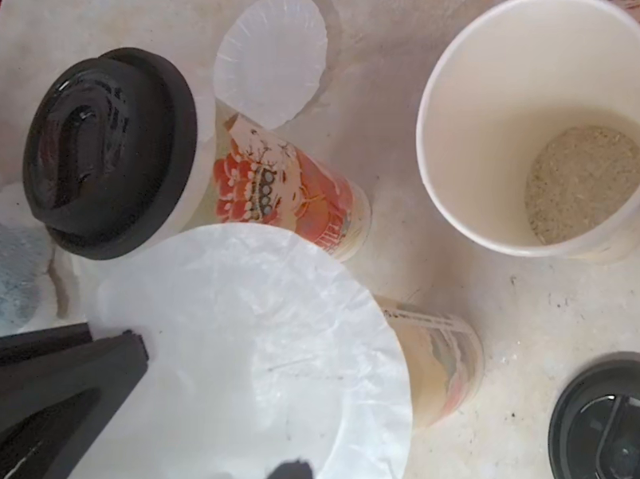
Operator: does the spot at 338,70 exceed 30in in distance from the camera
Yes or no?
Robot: No.
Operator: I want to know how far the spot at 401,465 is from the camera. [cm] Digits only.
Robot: 18.0
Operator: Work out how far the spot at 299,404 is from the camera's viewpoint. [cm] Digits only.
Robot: 19.4
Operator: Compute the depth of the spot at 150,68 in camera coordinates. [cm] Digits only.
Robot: 26.8
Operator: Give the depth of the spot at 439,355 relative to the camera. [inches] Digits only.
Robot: 10.5
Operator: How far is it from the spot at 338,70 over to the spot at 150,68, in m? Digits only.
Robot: 0.205
